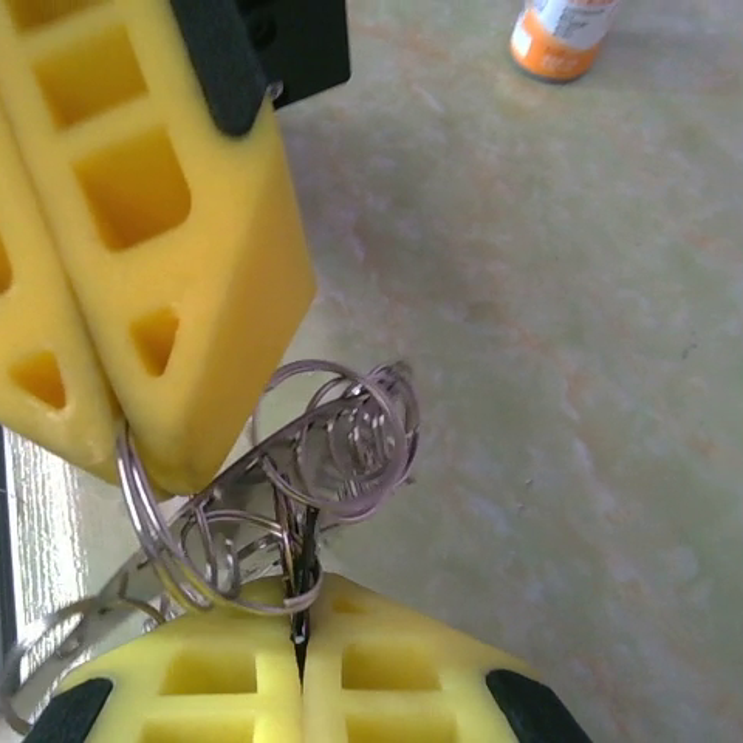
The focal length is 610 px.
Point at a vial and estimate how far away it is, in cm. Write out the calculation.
Location: (556, 37)
Edges: (511, 41), (601, 41)
Apparent size = 601 − 511 = 90 px
True size ≈ 5.1 cm
Depth = focal length × true size / apparent size = 610 × 5.1 / 90 = 34.6 cm
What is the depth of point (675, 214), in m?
0.335
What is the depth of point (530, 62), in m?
0.372
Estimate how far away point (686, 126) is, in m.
0.363
